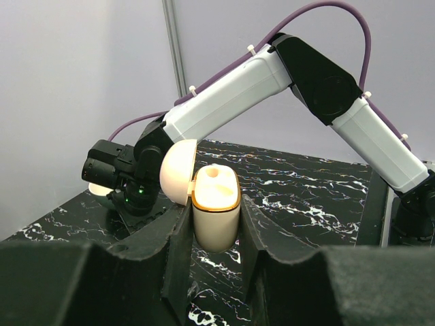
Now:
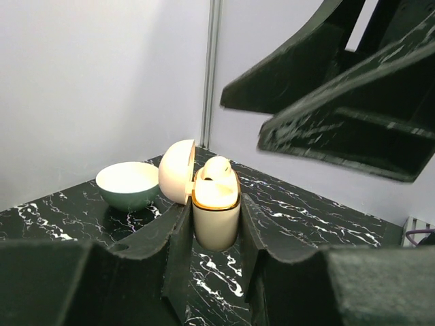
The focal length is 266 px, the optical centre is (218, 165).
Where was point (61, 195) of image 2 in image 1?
[61, 210]
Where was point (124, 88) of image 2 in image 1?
[95, 94]
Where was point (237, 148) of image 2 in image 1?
[221, 128]
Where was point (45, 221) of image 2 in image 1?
[51, 237]
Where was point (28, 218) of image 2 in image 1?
[35, 238]
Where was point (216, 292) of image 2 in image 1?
[220, 265]
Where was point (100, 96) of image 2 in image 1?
[73, 108]
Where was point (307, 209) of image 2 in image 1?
[295, 171]
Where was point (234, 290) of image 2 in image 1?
[236, 259]
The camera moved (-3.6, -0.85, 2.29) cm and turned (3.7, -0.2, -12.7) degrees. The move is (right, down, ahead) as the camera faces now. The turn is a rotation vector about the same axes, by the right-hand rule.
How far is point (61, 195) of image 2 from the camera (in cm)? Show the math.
In image 1: (61, 210)
Lens distortion: small
With the camera's turn undone = (61, 210) rotated by (-3.7, 0.2, 12.7) degrees = (53, 192)
Shift in x = 53 - 61 = -8 px, too small to triangulate
Depth ≈ 67.0 cm
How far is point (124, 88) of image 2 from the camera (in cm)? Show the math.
In image 1: (95, 94)
Lens distortion: small
With the camera's turn undone = (95, 94) rotated by (-3.7, 0.2, 12.7) degrees = (115, 88)
Shift in x = 115 - 124 = -9 px, too small to triangulate
Depth ≈ 73.9 cm
